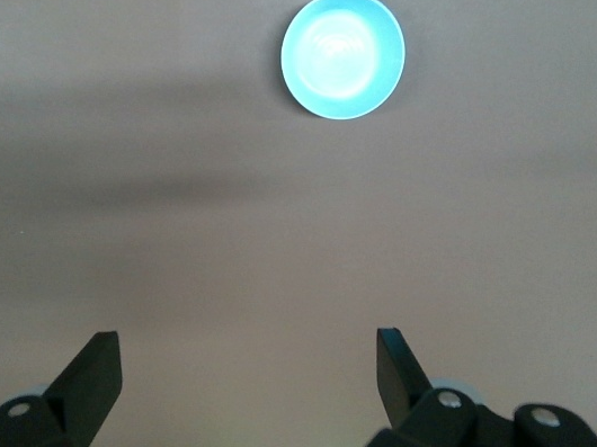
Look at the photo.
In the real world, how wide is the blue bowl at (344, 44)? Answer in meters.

Something like 0.121 meters.

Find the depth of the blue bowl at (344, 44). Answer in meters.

0.446 meters, roughly.

